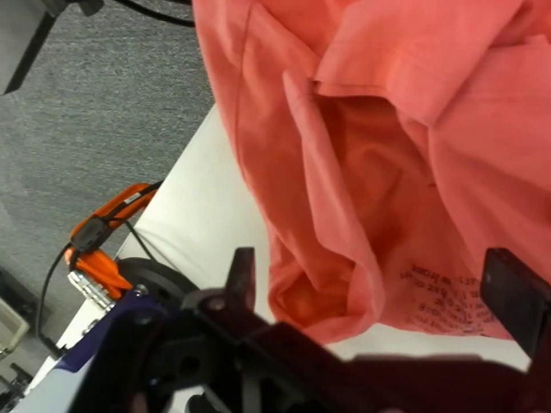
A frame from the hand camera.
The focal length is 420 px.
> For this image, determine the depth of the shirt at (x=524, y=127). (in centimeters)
18.2 cm
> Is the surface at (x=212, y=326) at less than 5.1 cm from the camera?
no
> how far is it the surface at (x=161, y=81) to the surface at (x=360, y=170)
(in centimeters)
116.4 cm
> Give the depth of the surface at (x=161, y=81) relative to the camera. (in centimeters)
129.2 cm
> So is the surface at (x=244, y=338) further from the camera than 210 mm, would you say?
no
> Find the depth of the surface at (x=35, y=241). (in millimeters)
2177 mm
